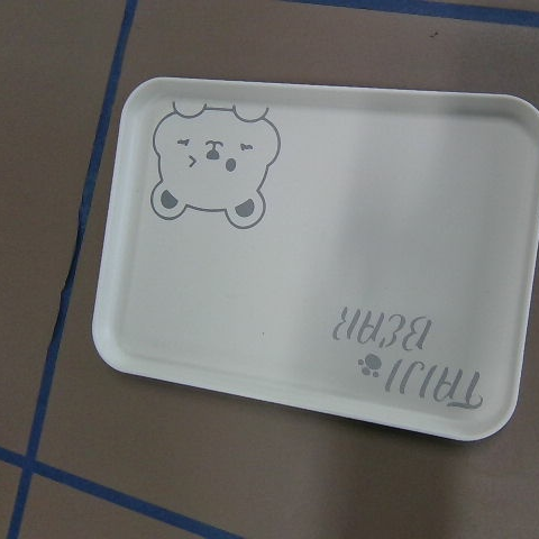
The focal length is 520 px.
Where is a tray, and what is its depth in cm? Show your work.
Pixel: (320, 247)
Opposite edges: (107, 218), (533, 274)
Apparent span = √((533 - 107)² + (274 - 218)²) = 430 px
Physical span ≈ 30.8 cm
Distance = focal length · physical span / apparent span = 520 · 30.8 / 430 = 37.2 cm
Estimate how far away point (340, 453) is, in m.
0.358
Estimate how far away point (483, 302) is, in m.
0.339
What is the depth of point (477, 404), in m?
0.337
